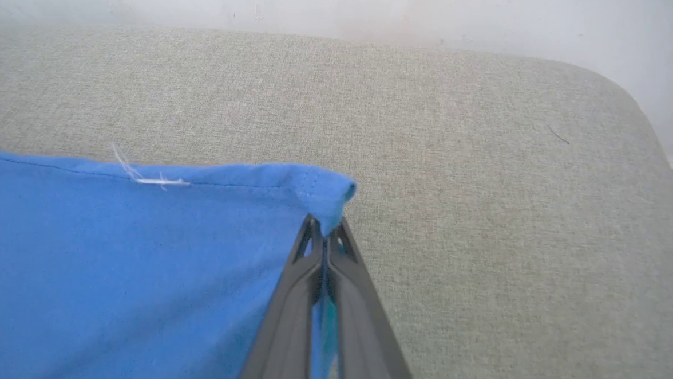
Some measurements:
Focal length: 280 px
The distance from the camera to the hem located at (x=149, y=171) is 0.167 m.
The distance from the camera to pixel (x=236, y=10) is 0.345 m.
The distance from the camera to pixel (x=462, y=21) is 0.339 m.
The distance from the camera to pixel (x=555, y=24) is 0.330 m.
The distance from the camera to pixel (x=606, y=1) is 0.296 m.
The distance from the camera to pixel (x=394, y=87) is 0.236 m.
